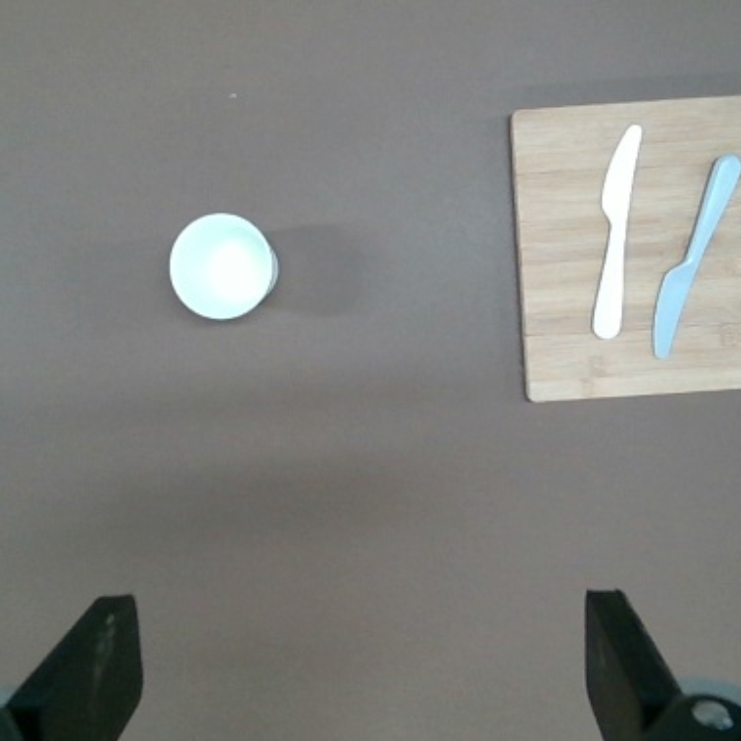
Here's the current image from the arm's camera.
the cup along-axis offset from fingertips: 41.3 cm
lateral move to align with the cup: 12.7 cm to the left
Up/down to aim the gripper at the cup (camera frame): up
